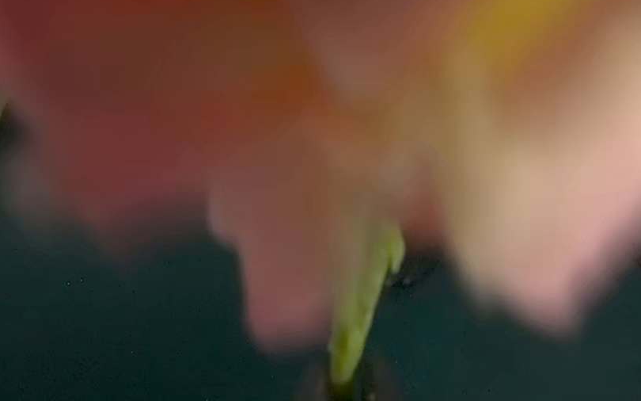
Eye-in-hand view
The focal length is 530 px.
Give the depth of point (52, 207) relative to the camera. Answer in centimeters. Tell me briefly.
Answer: The z-distance from the camera to point (52, 207) is 41.9 centimeters.
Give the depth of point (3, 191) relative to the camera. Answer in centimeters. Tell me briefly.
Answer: The z-distance from the camera to point (3, 191) is 41.8 centimeters.
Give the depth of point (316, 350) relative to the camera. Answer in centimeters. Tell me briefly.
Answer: The z-distance from the camera to point (316, 350) is 40.6 centimeters.
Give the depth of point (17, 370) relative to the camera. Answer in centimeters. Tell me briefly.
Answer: The z-distance from the camera to point (17, 370) is 36.2 centimeters.
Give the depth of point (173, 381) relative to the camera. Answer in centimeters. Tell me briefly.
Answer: The z-distance from the camera to point (173, 381) is 37.7 centimeters.
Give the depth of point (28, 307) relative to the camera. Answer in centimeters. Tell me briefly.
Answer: The z-distance from the camera to point (28, 307) is 38.2 centimeters.
